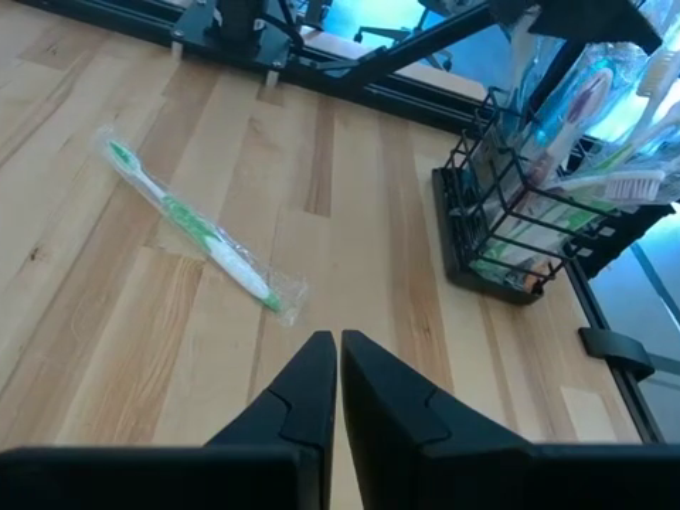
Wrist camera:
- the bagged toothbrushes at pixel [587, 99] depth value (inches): 10
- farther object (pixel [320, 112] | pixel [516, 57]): pixel [320, 112]
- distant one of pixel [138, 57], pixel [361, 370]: pixel [138, 57]
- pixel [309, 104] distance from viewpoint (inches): 20
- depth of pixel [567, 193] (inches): 12
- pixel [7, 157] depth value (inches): 12
